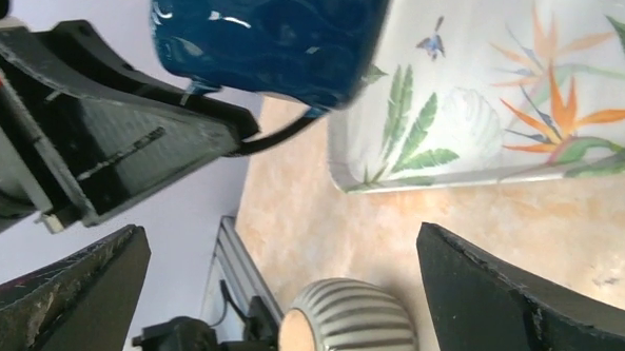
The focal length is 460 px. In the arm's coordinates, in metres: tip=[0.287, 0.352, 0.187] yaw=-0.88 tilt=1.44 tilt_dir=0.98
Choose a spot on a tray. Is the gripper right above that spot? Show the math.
Tray: pixel (552, 73)
Spot straight below the gripper: (600, 272)
Gap right in the image ≈ 0.007 m, after correcting for the viewing angle (in raw pixels, the point is left of the landing spot)
Gap up in the image ≈ 0.106 m
Image right, in the arm's axes = (cos(yaw), sin(yaw)) = (cos(-0.88), sin(-0.88)) = (0.637, -0.771)
Image up, in the arm's axes = (-sin(yaw), cos(yaw)) = (0.771, 0.637)
Move = gap right × image right + gap up × image up = 0.007 × (0.637, -0.771) + 0.106 × (0.771, 0.637) = (0.086, 0.062) m
Goal = tip + move = (0.287, 0.352) + (0.086, 0.062) = (0.373, 0.414) m
Length of the move = √(0.086² + 0.062²) = 0.106 m
Lined up (within 0.02 m)? 0.106 ≥ 0.02, so no
